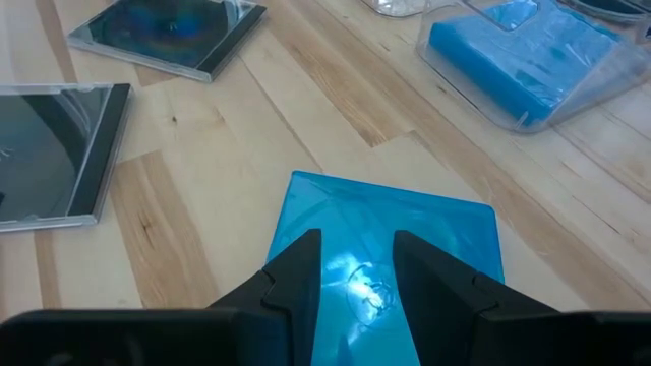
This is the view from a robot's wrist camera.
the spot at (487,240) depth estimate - 0.205m
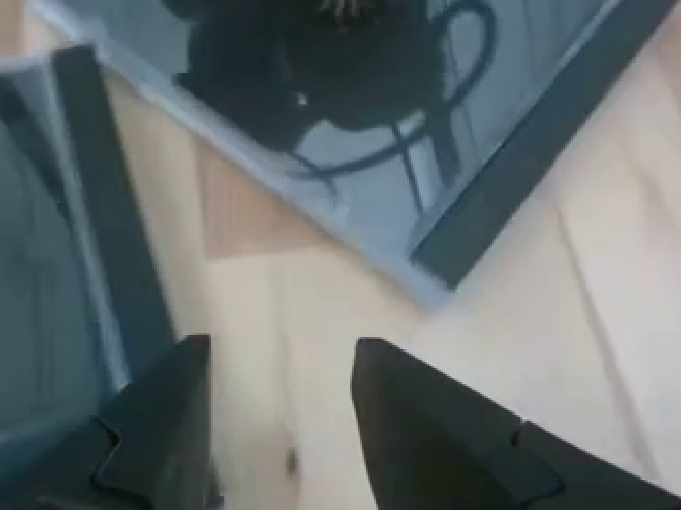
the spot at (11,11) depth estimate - 0.172m
